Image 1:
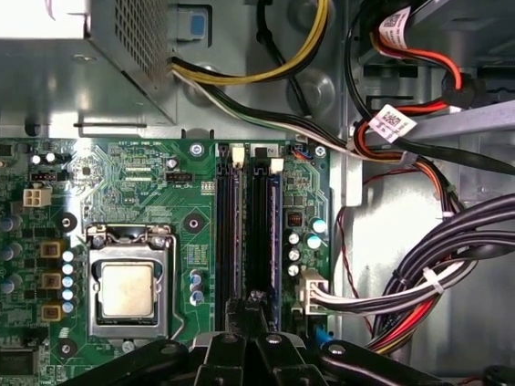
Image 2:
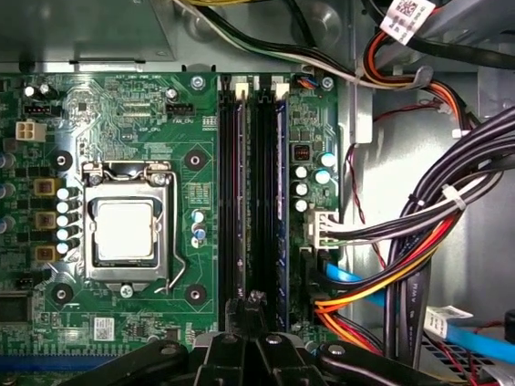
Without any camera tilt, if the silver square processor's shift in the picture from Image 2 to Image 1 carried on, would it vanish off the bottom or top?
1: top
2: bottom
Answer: 2
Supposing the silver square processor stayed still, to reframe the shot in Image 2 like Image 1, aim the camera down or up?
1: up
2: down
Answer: 1
